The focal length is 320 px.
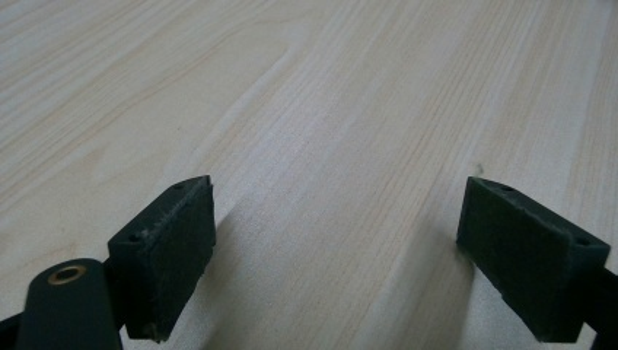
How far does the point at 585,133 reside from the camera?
12.3 centimetres

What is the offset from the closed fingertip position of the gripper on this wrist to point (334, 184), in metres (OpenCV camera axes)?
(-0.001, -0.004, -0.001)

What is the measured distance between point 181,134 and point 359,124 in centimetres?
6.9

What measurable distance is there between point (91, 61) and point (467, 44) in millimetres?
173

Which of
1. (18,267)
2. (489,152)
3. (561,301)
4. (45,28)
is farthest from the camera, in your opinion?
(45,28)

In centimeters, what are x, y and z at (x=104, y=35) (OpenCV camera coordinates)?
(-9.8, -6.7, 15.0)

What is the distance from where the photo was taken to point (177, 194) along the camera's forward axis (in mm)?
76

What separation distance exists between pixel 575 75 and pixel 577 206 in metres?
0.067

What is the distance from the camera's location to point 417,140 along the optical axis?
0.399 feet

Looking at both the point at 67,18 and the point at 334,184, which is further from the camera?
the point at 67,18

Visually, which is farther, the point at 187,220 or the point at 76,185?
the point at 76,185

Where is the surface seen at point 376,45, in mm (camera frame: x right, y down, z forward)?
(31, -60, 146)

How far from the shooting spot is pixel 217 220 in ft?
0.347

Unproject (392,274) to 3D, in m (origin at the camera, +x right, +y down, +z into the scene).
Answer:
(0.026, 0.031, 0.098)

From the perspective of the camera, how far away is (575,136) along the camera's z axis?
0.402 ft

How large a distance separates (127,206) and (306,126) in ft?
0.230

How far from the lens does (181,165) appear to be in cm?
11.6

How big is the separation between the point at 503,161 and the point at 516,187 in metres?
0.011

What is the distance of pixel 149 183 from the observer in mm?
112

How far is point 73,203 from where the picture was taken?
0.356ft

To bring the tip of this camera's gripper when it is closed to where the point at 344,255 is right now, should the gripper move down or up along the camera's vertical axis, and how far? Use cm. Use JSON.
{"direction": "down", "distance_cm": 1.8}

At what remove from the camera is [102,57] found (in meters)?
0.143

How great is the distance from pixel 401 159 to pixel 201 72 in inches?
3.65

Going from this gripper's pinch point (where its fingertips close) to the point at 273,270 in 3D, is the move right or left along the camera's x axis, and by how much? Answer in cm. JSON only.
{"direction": "left", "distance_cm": 2.1}

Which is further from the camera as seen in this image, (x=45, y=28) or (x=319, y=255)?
(x=45, y=28)

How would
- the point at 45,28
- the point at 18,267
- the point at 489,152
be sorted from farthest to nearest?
the point at 45,28, the point at 489,152, the point at 18,267

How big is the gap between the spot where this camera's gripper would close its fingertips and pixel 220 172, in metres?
0.042
